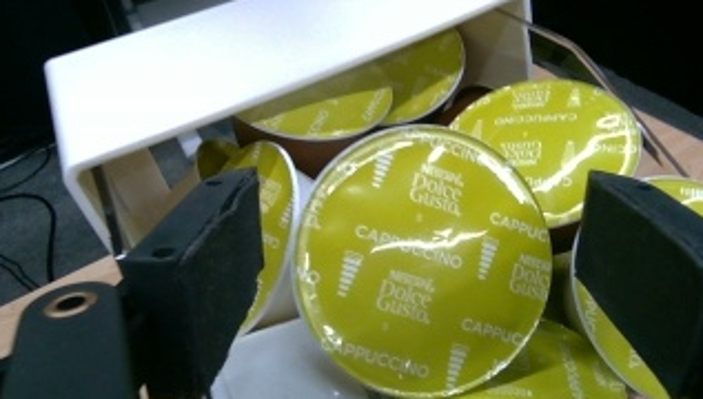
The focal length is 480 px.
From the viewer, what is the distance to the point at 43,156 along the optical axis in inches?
65.97

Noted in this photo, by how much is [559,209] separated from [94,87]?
12.4 cm

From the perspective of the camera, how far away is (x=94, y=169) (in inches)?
4.47

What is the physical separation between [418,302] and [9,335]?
41.3 centimetres

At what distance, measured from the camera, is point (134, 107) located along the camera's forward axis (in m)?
0.12

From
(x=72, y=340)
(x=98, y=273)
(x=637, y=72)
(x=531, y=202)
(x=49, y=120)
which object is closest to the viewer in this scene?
(x=72, y=340)

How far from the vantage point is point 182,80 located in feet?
0.42

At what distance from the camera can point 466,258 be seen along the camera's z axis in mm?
94

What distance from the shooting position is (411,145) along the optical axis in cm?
9.8

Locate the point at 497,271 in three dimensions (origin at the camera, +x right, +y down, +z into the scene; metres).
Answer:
(0.029, 0.014, 0.094)

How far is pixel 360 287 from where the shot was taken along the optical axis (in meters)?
0.09

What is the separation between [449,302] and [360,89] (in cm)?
7.3

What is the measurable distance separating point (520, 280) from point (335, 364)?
0.04 meters

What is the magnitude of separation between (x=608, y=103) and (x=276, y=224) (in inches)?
3.65

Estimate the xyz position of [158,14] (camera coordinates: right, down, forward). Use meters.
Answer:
(-0.638, -0.615, 1.590)

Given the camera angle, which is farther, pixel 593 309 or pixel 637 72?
pixel 637 72

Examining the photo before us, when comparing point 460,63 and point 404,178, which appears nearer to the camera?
point 404,178

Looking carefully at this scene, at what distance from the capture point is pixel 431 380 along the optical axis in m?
0.09

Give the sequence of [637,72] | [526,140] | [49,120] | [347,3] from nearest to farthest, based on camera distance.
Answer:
1. [526,140]
2. [347,3]
3. [637,72]
4. [49,120]

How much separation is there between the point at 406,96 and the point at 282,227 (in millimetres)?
68

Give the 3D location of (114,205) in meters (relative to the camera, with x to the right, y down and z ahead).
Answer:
(-0.053, 0.001, 0.110)

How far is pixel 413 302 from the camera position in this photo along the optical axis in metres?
0.09

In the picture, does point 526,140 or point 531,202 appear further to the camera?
point 526,140
